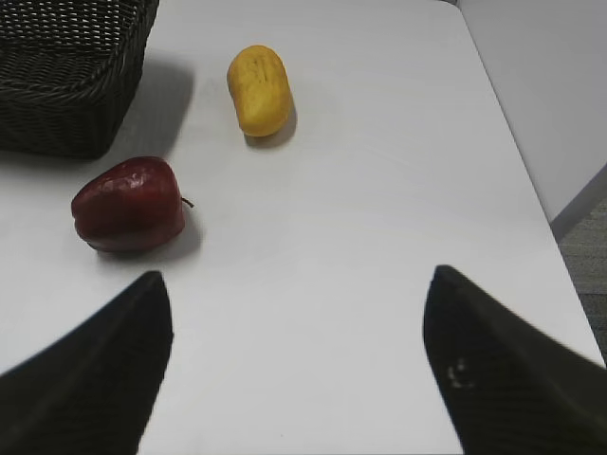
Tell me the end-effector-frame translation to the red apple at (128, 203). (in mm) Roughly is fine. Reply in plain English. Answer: It's 119 mm to the left, 59 mm down and 207 mm forward.
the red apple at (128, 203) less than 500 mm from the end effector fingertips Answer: Yes.
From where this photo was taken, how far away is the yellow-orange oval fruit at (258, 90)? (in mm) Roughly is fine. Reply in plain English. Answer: Somewhere near 441 mm.
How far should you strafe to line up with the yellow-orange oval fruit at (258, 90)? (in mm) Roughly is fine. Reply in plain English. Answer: It's 34 mm to the left.
